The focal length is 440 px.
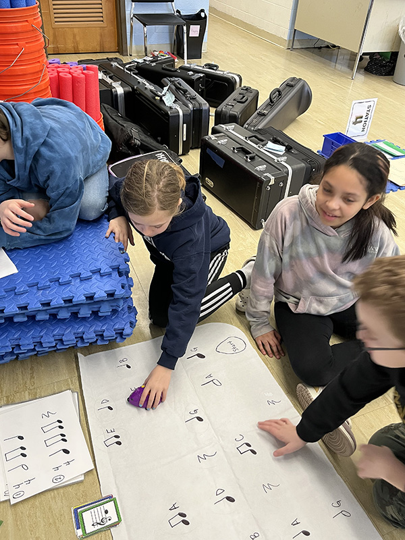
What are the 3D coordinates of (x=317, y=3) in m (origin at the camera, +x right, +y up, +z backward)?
(1.09, 2.52, -4.15)

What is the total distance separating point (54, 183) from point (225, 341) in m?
0.70

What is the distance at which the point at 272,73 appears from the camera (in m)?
3.93

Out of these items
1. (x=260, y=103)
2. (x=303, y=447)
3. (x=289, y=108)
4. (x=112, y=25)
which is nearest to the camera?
(x=303, y=447)

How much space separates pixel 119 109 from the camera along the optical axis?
2623 mm

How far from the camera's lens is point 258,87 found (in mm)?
3549

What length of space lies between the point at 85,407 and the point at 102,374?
110 mm

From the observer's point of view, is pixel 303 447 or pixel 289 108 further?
pixel 289 108

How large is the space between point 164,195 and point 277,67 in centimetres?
360

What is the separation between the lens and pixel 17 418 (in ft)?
3.69

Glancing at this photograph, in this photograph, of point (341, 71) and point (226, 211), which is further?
point (341, 71)

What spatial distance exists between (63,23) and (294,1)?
90.7 inches

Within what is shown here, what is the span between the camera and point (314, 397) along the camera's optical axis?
1184 mm

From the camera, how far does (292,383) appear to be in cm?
130

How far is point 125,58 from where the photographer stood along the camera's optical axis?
4016 millimetres

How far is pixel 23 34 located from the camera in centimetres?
192

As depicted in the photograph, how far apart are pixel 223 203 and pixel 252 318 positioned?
857 mm

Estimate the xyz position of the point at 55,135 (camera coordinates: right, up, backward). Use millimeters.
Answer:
(-387, 355, -1157)

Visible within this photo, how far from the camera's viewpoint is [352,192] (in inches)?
42.8

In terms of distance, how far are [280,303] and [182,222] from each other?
0.47m

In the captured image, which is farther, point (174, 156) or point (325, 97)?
point (325, 97)

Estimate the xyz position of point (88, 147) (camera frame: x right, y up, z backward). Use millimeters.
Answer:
(-330, 356, -1276)

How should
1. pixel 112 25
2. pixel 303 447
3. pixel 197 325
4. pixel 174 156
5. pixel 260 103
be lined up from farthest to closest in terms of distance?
pixel 112 25, pixel 260 103, pixel 174 156, pixel 197 325, pixel 303 447
